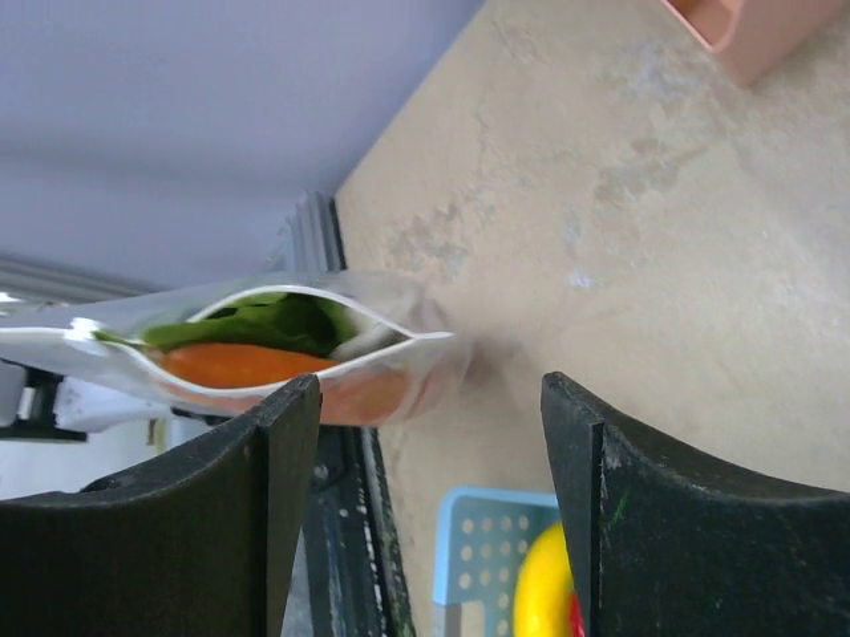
<question>How far left/right must the TCP travel to sit in line with the blue basket at (488, 527)? Tell me briefly.</question>
<answer>I'd say 3.3 cm right.</answer>
<question>Should the end effector go left or right so it's aligned with the food at (545, 584)? Tell me briefly.</question>
<answer>Going by the photo, right.</answer>
